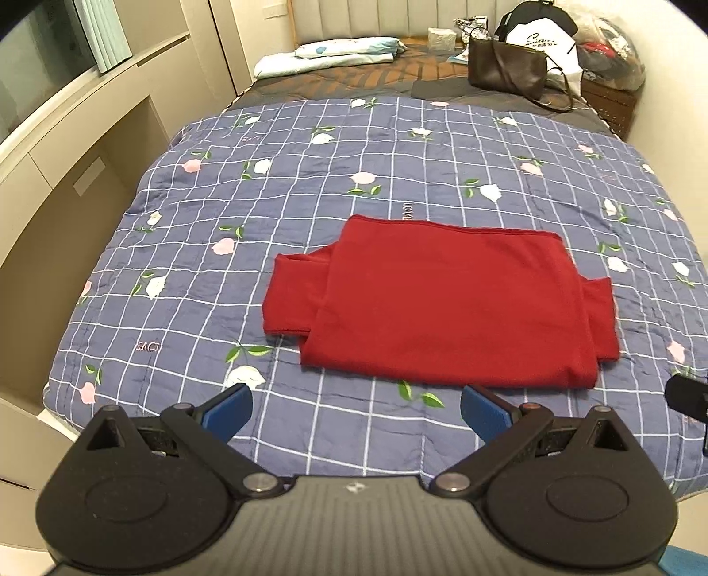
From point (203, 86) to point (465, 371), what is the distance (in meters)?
1.913

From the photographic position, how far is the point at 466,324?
1.408 ft

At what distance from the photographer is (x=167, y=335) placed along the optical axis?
18.59 inches

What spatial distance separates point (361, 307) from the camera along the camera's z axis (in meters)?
0.459

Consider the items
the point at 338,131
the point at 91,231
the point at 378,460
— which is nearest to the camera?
the point at 378,460

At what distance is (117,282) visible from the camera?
55.2 cm

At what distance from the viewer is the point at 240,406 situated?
120 mm

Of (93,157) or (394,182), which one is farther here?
(93,157)

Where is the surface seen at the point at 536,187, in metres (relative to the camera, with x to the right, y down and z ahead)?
(0.372, -0.249, 0.578)

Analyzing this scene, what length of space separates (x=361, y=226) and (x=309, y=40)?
1624mm

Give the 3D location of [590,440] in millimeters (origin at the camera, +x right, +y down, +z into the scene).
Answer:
(65, 37, 70)

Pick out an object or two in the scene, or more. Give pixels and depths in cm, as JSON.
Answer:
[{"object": "quilt", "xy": [407, 212], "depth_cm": 57.2}]

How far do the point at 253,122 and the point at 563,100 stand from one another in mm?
1117

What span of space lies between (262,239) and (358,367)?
0.307 m

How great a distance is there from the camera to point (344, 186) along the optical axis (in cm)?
62.6

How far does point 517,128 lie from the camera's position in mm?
701

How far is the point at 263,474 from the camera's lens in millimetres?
62

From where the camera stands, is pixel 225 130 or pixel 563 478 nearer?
pixel 563 478
